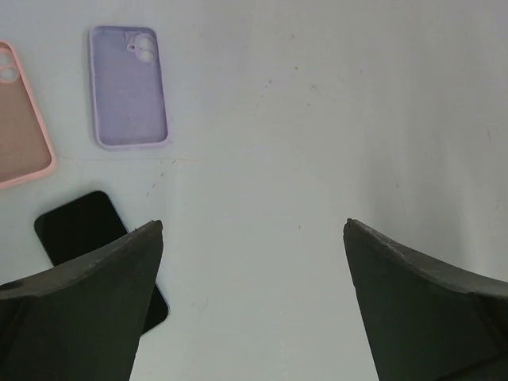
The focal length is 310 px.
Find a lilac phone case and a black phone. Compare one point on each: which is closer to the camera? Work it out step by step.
Lilac phone case: pixel (128, 88), depth ≈ 35.3 cm
Black phone: pixel (80, 233), depth ≈ 30.1 cm
Depths: 30.1 < 35.3
Closer: black phone
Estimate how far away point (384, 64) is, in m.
0.471
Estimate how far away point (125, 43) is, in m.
0.364
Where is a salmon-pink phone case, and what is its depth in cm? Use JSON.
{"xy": [20, 128], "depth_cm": 30.8}
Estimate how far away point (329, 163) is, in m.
0.400
